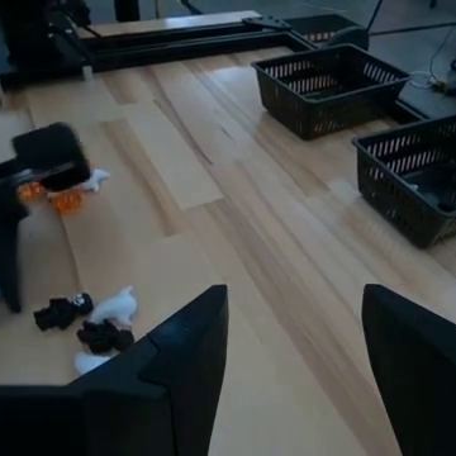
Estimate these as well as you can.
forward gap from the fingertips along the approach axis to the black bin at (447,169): 0.326 m
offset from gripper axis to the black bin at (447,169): 0.187 m to the right and 0.036 m down
